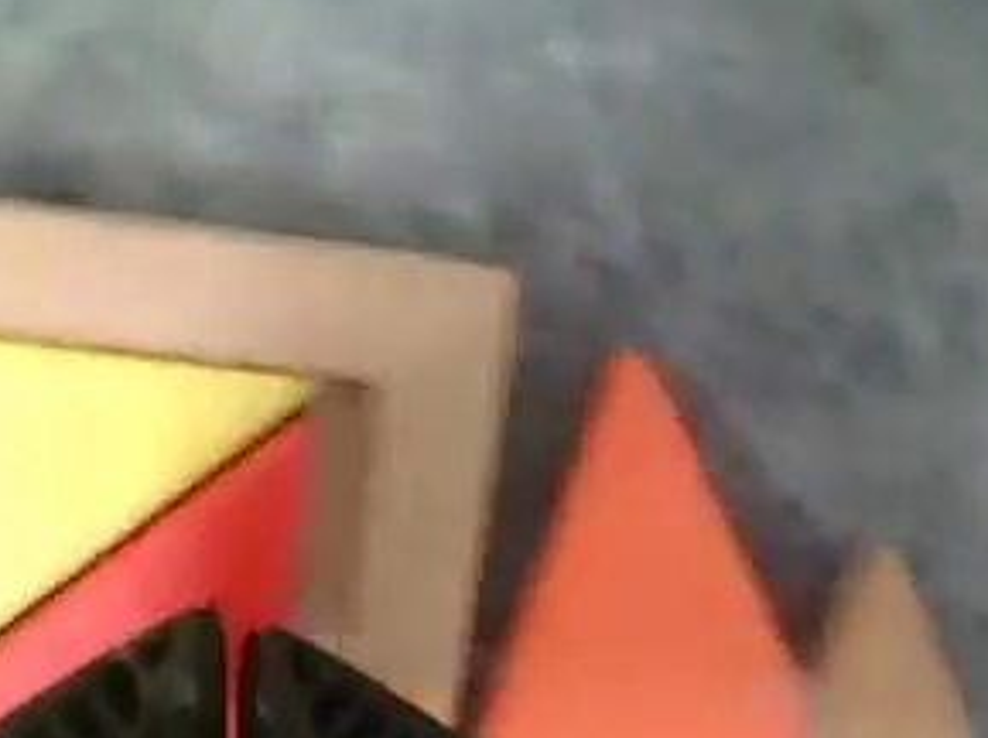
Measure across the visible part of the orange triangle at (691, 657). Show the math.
Actual size ≈ 2.4 cm
Endpoints: (525, 599), (800, 695)
Size in the image = √((800 − 525)² + (695 − 599)²) = 291 px
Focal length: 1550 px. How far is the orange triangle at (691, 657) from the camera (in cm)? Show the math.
Depth = focal length × actual size / size in the image = 1550 × 2.4 / 291 = 12.8 cm
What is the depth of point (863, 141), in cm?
12.7
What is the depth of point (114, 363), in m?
0.12
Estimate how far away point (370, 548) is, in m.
0.13
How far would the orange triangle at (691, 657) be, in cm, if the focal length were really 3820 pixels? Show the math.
Depth = focal length × actual size / size in the image = 3820 × 2.4 / 291 = 31.5 cm
